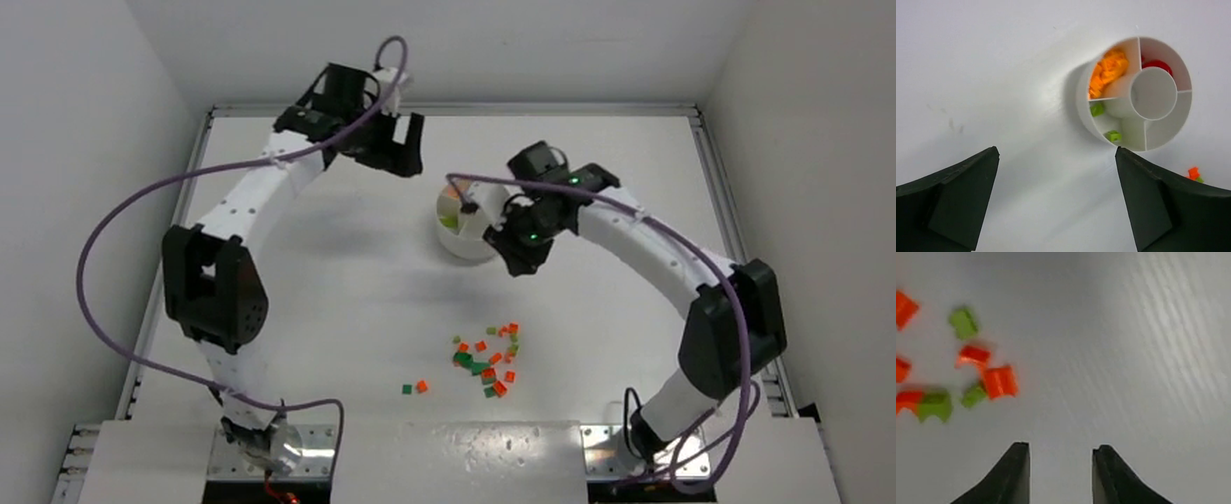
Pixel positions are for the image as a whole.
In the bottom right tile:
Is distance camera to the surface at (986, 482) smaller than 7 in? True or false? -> true
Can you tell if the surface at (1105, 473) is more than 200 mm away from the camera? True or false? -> false
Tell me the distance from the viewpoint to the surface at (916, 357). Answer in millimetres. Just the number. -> 280
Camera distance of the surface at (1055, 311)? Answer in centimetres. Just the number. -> 26.4
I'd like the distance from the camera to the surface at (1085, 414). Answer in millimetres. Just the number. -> 286
